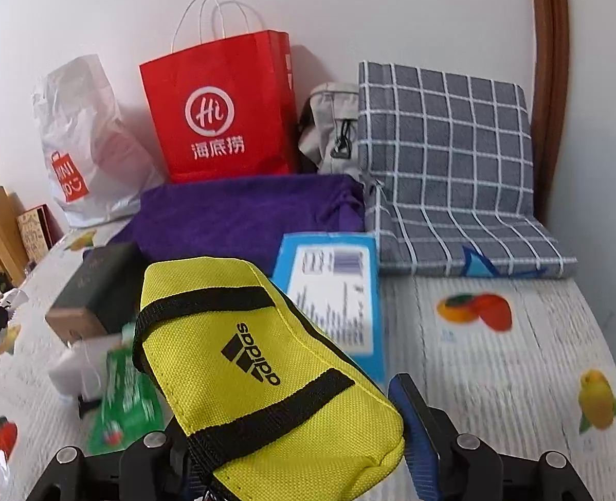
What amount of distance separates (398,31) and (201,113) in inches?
14.63

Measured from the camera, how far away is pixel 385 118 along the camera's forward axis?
388 mm

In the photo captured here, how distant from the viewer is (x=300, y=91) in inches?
21.24

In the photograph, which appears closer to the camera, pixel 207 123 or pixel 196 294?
pixel 196 294

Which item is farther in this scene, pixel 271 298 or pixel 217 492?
pixel 271 298

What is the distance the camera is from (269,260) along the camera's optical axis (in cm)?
33.0

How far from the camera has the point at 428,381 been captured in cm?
22.5

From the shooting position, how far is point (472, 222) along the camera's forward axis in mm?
383

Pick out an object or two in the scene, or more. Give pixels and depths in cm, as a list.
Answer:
- grey checked cushion [445,164]: 39.8 cm
- yellow pouch [265,370]: 8.7 cm
- blue tissue pack [337,298]: 23.2 cm

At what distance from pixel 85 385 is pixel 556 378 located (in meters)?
0.41

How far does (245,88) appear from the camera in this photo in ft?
1.43

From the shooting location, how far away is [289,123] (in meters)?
0.50

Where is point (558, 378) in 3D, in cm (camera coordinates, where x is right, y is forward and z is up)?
(22.9, 20.3, -10.5)

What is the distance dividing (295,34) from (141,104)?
34.3cm

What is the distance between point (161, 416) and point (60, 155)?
1.691ft

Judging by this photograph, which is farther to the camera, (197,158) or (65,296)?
(197,158)

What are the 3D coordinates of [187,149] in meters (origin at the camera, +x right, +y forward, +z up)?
(-0.206, 0.503, 0.180)

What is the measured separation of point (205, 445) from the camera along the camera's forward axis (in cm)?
6.4
